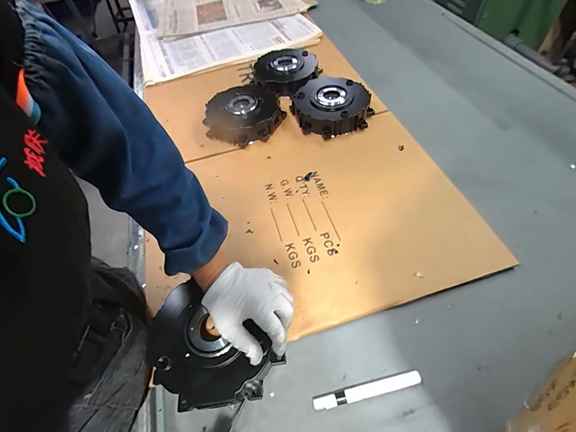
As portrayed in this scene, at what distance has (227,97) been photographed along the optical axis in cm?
66.8

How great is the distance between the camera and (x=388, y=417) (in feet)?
1.165

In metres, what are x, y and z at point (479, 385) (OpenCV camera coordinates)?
(0.252, 0.222, 0.370)

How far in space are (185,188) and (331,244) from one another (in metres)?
0.264

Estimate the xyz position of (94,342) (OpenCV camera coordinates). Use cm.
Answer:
(-20.9, 13.6, 30.8)

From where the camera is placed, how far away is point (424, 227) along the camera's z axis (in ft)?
1.640

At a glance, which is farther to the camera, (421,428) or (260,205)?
(260,205)

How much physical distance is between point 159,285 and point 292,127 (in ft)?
1.439

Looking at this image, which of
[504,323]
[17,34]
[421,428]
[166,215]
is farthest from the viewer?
[504,323]

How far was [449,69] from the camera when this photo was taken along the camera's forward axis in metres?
0.876

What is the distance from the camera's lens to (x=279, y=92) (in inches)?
28.86

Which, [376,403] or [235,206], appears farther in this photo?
[235,206]

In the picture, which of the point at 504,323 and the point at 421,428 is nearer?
the point at 421,428

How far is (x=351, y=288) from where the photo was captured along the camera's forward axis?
448mm

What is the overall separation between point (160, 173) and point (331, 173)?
37.2 centimetres

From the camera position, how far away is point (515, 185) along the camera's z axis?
1.753ft

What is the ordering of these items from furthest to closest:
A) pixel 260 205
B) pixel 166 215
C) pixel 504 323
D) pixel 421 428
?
pixel 260 205 > pixel 504 323 > pixel 421 428 > pixel 166 215

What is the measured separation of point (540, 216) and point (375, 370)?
412 mm

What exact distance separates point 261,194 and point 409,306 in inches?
13.02

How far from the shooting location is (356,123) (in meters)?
0.631

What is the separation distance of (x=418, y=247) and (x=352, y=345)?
198 mm

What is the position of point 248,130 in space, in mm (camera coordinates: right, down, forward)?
(-89, -192, 643)

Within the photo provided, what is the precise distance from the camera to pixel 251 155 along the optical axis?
632 mm
